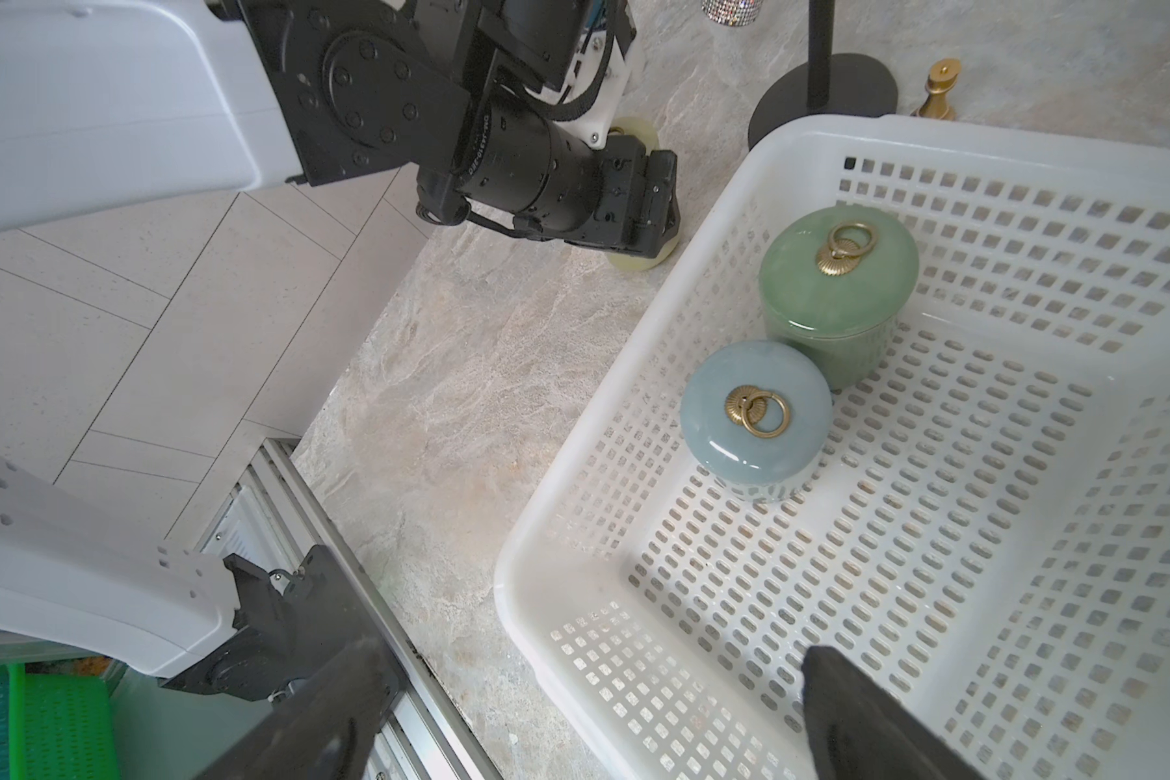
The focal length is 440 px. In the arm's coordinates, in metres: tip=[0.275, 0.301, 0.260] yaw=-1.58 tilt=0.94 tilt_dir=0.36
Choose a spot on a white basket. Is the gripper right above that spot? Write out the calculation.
White basket: at (1000, 540)
Spot straight below the gripper: (749, 621)
Gap right in the picture ~ 0.146 m
Gap up in the picture ~ 0.044 m
Picture right, in the arm's axes = (cos(yaw), sin(yaw)) = (cos(-1.58), sin(-1.58)) = (-0.009, -1.000)
Picture up, in the arm's axes = (-sin(yaw), cos(yaw)) = (1.000, -0.009)
Move = gap right * picture right + gap up * picture up = 0.146 * (-0.009, -1.000) + 0.044 * (1.000, -0.009) = (0.043, -0.146) m
Target = tip + move = (0.275, 0.301) + (0.043, -0.146) = (0.318, 0.155) m
Distance to move = sqrt(0.043**2 + (-0.146)**2) = 0.152 m
Lined up (within 0.02 m)? 0.152 >= 0.02, so no
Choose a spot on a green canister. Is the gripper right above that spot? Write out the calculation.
Green canister: at (840, 266)
Spot straight below the gripper: (749, 621)
Gap right in the picture ~ 0.082 m
Gap up in the picture ~ 0.172 m
Picture right, in the arm's axes = (cos(yaw), sin(yaw)) = (cos(-1.58), sin(-1.58)) = (-0.009, -1.000)
Picture up, in the arm's axes = (-sin(yaw), cos(yaw)) = (1.000, -0.009)
Move = gap right * picture right + gap up * picture up = 0.082 * (-0.009, -1.000) + 0.172 * (1.000, -0.009) = (0.171, -0.084) m
Target = tip + move = (0.275, 0.301) + (0.171, -0.084) = (0.446, 0.217) m
Distance to move = sqrt(0.171**2 + (-0.084)**2) = 0.191 m
Lined up (within 0.02 m)? 0.191 >= 0.02, so no
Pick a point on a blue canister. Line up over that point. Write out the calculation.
Blue canister: at (758, 404)
Spot straight below the gripper: (749, 621)
Gap right in the picture ~ 0.031 m
Gap up in the picture ~ 0.105 m
Picture right, in the arm's axes = (cos(yaw), sin(yaw)) = (cos(-1.58), sin(-1.58)) = (-0.009, -1.000)
Picture up, in the arm's axes = (-sin(yaw), cos(yaw)) = (1.000, -0.009)
Move = gap right * picture right + gap up * picture up = 0.031 * (-0.009, -1.000) + 0.105 * (1.000, -0.009) = (0.105, -0.032) m
Target = tip + move = (0.275, 0.301) + (0.105, -0.032) = (0.380, 0.269) m
Distance to move = sqrt(0.105**2 + (-0.032)**2) = 0.110 m
Lined up already (within 0.02 m)? 0.110 >= 0.02, so no
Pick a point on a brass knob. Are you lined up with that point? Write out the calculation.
Brass knob: at (944, 71)
Spot straight below the gripper: (749, 621)
Gap right in the picture ~ 0.177 m
Gap up in the picture ~ 0.332 m
Picture right, in the arm's axes = (cos(yaw), sin(yaw)) = (cos(-1.58), sin(-1.58)) = (-0.009, -1.000)
Picture up, in the arm's axes = (-sin(yaw), cos(yaw)) = (1.000, -0.009)
Move = gap right * picture right + gap up * picture up = 0.177 * (-0.009, -1.000) + 0.332 * (1.000, -0.009) = (0.330, -0.180) m
Target = tip + move = (0.275, 0.301) + (0.330, -0.180) = (0.605, 0.121) m
Distance to move = sqrt(0.330**2 + (-0.180)**2) = 0.376 m
Lined up (within 0.02 m)? 0.376 >= 0.02, so no
